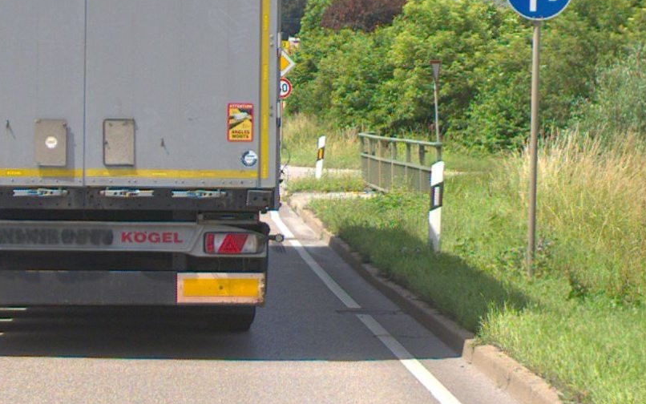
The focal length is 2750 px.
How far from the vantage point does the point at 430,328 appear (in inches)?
830

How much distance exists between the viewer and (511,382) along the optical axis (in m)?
16.7

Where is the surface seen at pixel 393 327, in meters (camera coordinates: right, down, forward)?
(0.54, 0.96, 21.10)

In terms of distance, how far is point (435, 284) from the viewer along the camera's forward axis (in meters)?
24.0

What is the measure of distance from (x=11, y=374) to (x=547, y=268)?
25.4 ft

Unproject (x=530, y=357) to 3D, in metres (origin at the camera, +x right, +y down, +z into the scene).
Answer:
(1.27, 0.94, 16.88)

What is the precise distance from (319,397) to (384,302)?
8436 mm

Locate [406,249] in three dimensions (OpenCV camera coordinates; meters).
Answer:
(0.86, 0.49, 28.39)

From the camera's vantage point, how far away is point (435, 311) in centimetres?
2269

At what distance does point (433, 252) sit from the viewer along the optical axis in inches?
1063

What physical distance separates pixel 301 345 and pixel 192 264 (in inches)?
48.1

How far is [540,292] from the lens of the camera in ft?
68.6

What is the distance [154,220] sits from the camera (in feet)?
68.5

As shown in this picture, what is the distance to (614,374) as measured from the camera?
1420 cm

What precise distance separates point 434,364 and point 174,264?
197 centimetres

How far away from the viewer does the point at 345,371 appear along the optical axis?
1729cm

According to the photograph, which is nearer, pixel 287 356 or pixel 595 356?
pixel 595 356

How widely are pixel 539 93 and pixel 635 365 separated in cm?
6552

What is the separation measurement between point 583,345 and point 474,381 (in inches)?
47.7
